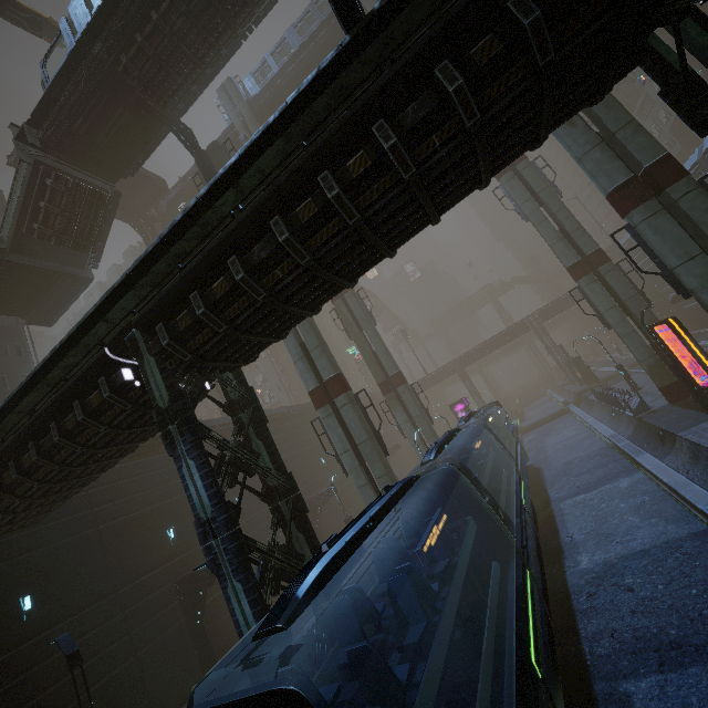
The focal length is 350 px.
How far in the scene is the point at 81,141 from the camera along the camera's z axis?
2062 cm

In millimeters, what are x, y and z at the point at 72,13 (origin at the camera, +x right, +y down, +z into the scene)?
(-14688, -17747, 18469)

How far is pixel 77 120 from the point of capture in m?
19.6

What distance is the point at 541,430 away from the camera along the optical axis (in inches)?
1540

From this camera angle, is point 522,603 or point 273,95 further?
point 273,95

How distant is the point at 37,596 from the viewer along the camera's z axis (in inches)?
579

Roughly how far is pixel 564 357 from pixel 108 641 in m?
55.9

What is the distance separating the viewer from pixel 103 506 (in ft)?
59.9

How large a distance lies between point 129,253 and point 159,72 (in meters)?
61.8

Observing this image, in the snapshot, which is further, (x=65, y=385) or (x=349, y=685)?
(x=65, y=385)

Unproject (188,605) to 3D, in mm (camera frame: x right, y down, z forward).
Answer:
(-8548, 13008, 18297)

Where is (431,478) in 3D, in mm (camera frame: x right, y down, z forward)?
(2317, 3697, 10516)

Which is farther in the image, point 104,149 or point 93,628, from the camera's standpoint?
point 104,149

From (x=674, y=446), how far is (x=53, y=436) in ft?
82.4

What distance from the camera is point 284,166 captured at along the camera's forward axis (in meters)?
7.21

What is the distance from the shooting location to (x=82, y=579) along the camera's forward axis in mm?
16156

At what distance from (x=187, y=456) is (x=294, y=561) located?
3.90 metres

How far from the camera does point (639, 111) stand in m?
51.5

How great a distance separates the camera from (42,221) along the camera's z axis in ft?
69.1

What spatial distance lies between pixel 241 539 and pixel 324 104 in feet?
30.7

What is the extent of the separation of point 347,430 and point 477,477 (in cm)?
689

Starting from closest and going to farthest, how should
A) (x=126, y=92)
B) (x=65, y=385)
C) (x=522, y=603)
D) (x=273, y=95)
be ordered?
(x=522, y=603) < (x=65, y=385) < (x=126, y=92) < (x=273, y=95)

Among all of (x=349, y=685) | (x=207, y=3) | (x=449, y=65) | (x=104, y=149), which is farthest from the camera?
(x=104, y=149)
